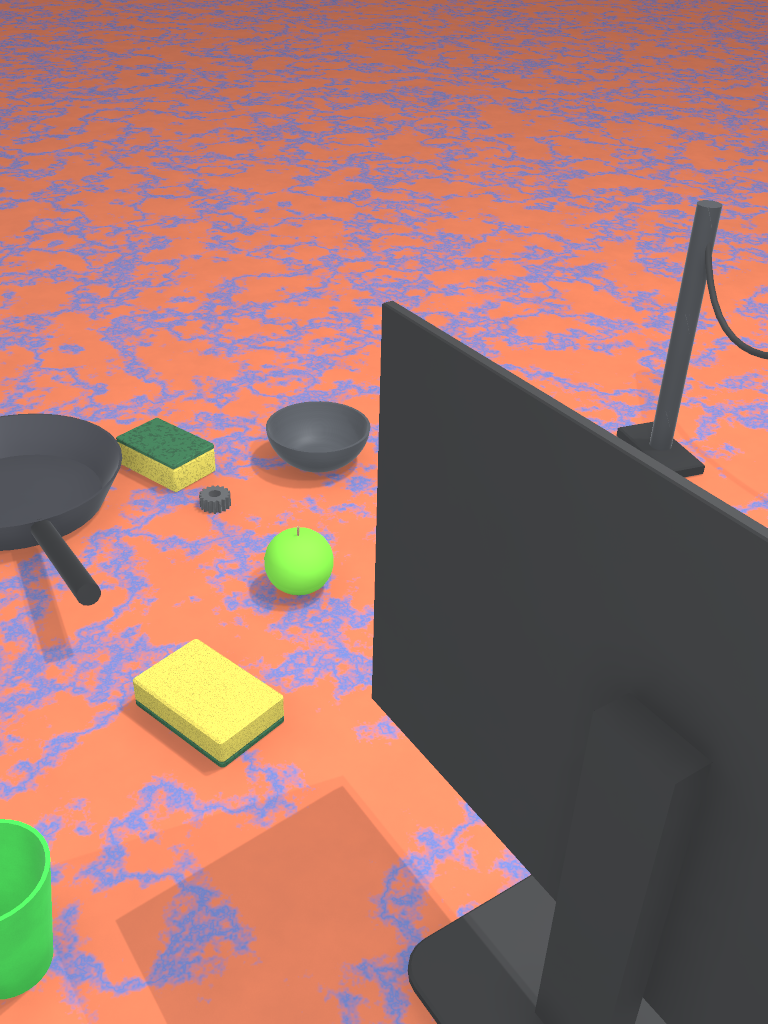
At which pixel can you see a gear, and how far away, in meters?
(215, 499), 1.140 meters

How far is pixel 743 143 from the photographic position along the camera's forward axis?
2.54m

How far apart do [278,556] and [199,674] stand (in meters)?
0.15

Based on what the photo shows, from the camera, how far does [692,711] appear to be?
1.616 ft

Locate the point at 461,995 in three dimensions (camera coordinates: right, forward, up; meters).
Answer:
(0.051, 0.674, -0.316)

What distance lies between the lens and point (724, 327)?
3.636 feet

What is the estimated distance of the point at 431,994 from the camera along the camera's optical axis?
67.4cm

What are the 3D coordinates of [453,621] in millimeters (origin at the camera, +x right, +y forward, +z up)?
(44, 659, -70)

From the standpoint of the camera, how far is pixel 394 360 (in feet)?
2.05

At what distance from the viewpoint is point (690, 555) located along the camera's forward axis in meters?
0.46

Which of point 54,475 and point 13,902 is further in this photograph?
point 54,475

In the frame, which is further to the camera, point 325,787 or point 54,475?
point 54,475

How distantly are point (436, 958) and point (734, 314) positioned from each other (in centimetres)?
125.1

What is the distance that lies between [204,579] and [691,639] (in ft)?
2.15

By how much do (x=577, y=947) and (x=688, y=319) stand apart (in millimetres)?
769

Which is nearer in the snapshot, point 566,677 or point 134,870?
point 566,677

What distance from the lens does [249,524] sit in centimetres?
112.9

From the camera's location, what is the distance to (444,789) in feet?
2.72
